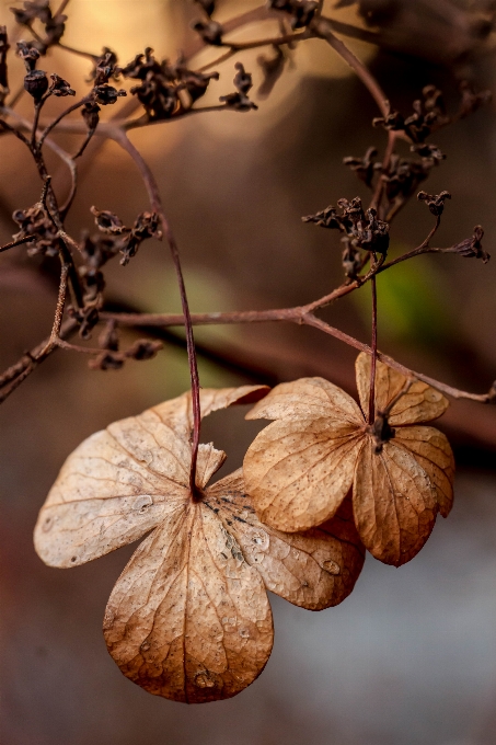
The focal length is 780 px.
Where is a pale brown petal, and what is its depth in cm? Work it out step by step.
Location: (128, 480)
Opposite edges: (38, 554), (264, 386)
Apparent size = √((264 - 38)² + (554 - 386)²) = 282 px
Real size ≈ 3.0 cm
Distance from the camera = focal length × real size / apparent size = 780 × 3.0 / 282 = 8.3 cm
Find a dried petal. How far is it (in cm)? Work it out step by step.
Location: (189, 611)
Opposite edges: (189, 504), (194, 701)
Apparent size = √((194 - 189)² + (701 - 504)²) = 197 px
Real size ≈ 2.0 cm
Distance from the camera = focal length × real size / apparent size = 780 × 2.0 / 197 = 7.9 cm
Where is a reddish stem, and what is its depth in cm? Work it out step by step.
Location: (373, 356)
Opposite edges: (371, 423), (375, 275)
Apparent size = √((375 - 371)² + (423 - 275)²) = 148 px
Real size ≈ 1.4 cm
Distance from the camera = focal length × real size / apparent size = 780 × 1.4 / 148 = 7.4 cm
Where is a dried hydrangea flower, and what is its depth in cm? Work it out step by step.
Location: (353, 460)
Opposite edges: (254, 440), (451, 480)
Apparent size = √((451 - 254)² + (480 - 440)²) = 201 px
Real size ≈ 2.0 cm
Distance from the camera = focal length × real size / apparent size = 780 × 2.0 / 201 = 7.8 cm
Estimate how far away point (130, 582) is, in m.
0.079
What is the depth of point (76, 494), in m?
0.085
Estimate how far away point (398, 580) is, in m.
0.117
